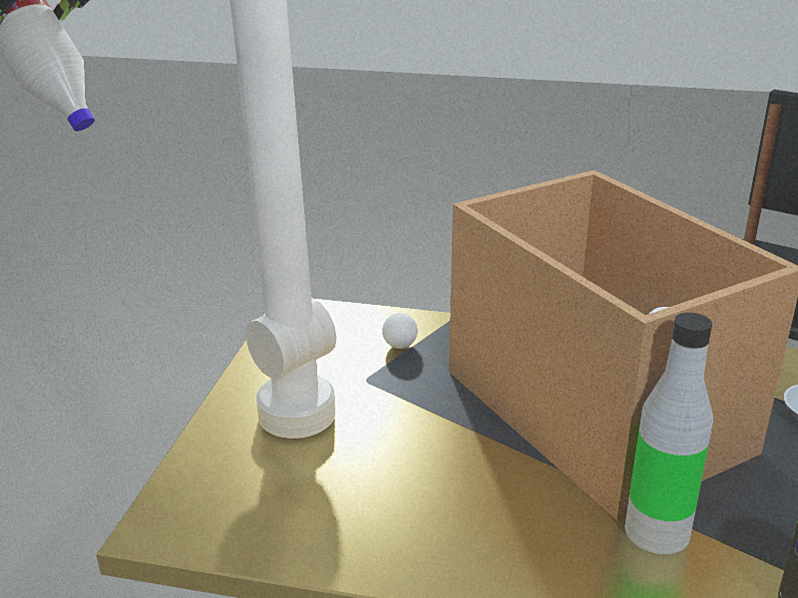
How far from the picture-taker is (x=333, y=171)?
13.399 feet

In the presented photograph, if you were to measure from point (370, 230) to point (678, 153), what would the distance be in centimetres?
163.1

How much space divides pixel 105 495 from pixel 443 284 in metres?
1.37

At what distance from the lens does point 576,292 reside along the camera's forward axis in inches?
33.59

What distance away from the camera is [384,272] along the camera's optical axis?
10.591ft

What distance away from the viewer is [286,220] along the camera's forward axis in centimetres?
89.9

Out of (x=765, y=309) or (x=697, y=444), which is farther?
(x=765, y=309)

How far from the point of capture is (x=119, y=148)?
4.38m

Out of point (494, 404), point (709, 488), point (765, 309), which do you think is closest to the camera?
point (765, 309)

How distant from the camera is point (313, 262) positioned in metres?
3.30

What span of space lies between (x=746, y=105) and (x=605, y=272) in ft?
13.93

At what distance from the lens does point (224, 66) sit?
5.67 metres

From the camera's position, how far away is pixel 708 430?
0.79 m

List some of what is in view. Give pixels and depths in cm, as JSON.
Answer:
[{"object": "ball", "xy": [399, 330], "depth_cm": 113.3}]

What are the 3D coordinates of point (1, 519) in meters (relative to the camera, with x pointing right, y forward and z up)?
(-0.925, 2.142, -0.514)

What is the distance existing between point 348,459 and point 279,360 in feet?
0.42

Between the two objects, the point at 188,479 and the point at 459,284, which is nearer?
the point at 188,479

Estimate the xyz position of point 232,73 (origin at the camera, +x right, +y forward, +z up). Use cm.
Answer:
(-99.7, 552.5, 135.7)
